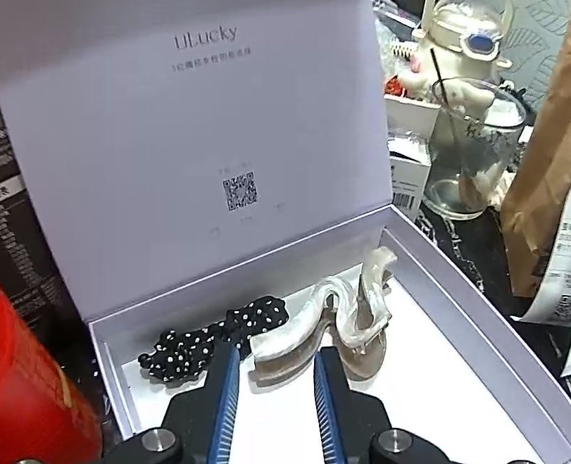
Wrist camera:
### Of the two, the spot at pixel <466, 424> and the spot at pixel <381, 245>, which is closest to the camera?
The spot at pixel <466, 424> is closest.

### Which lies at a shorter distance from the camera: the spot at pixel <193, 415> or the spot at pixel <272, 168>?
The spot at pixel <193, 415> is closer.

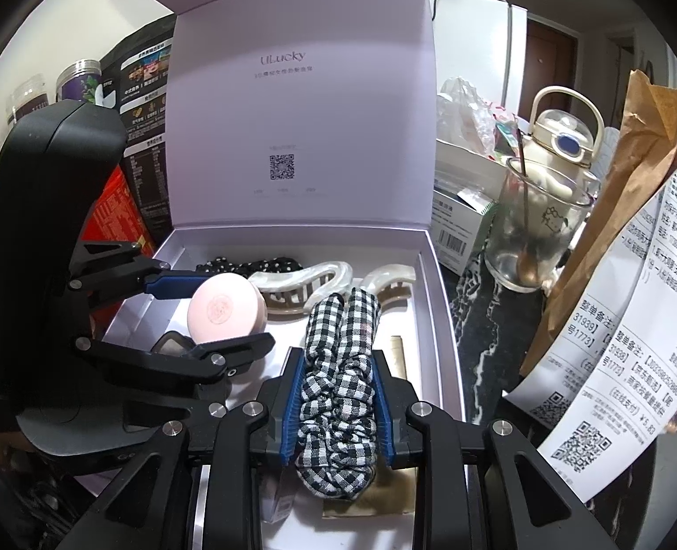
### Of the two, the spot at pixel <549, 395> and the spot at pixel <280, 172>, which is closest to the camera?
The spot at pixel <549, 395> is closest.

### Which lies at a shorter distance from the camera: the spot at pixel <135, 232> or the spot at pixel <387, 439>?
The spot at pixel <387, 439> is closer.

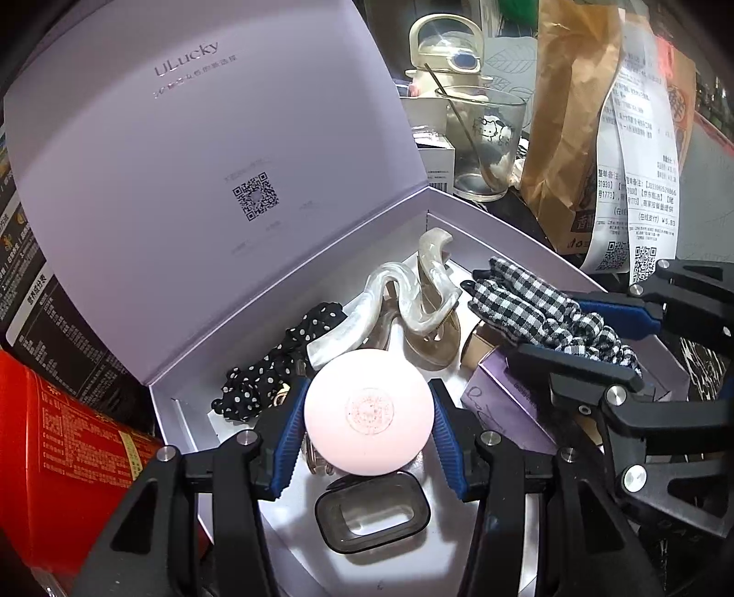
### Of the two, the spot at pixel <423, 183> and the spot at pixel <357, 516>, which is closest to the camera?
The spot at pixel <357, 516> is closest.

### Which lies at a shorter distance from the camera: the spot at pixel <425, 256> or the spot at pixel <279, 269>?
The spot at pixel <279, 269> is closer.

